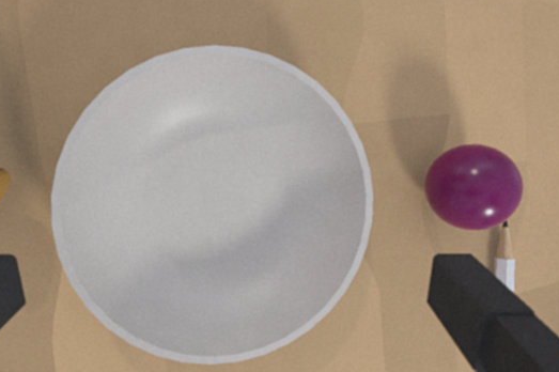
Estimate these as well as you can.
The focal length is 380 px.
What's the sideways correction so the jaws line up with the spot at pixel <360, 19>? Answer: Right by 0.056 metres.
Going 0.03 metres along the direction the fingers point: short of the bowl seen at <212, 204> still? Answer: Yes.
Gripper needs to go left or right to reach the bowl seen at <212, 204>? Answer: Left.
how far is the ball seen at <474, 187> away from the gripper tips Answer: ~0.114 metres.
